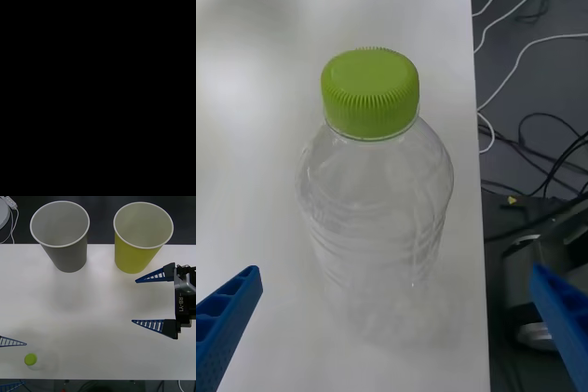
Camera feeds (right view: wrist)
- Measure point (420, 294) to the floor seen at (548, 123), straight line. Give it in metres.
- Best guess: 1.320 m.
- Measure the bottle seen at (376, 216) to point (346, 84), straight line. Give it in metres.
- Best guess: 0.048 m.
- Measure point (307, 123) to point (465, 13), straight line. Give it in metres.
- Best guess: 0.303 m.
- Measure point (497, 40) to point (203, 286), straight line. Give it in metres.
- Best guess: 1.798 m.
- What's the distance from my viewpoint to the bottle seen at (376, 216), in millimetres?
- It's about 131 mm away.
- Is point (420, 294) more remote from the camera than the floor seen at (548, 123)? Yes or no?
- no
